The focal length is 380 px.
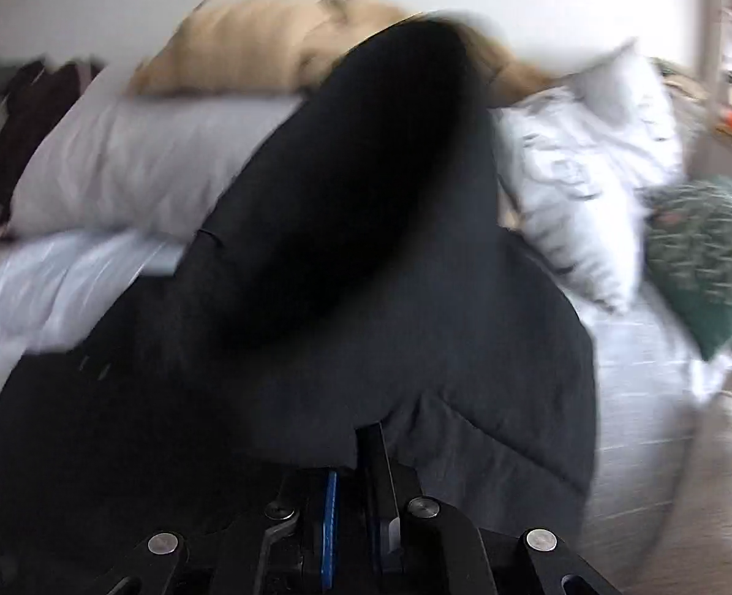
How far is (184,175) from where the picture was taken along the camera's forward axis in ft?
1.52

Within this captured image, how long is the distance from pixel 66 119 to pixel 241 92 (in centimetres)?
40.8

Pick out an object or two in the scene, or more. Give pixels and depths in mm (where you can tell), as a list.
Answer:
- green cushion (717, 251)
- printed white cushion (582, 166): 508 mm
- cream fleece blanket (728, 510)
- tan blanket (275, 50): 434 mm

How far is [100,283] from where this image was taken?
1.506 feet

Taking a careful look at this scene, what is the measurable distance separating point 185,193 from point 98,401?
0.30 m

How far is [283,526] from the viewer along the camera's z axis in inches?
2.62

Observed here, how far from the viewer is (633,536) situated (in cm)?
21.6

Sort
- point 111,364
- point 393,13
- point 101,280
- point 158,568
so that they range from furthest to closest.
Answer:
1. point 393,13
2. point 101,280
3. point 111,364
4. point 158,568

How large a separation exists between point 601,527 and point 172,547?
334mm

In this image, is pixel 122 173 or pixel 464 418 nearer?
pixel 464 418

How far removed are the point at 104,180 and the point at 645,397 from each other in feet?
2.68

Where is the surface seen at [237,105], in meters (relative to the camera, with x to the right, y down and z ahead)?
(-0.181, -0.283, 0.476)

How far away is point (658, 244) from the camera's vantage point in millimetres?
561

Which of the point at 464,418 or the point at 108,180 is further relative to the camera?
the point at 108,180

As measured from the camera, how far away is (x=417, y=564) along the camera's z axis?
0.204ft

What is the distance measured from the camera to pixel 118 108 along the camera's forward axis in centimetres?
50.4

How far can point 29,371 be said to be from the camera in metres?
0.31

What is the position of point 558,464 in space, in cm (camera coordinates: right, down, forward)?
(8.8, 7.3, 14.2)
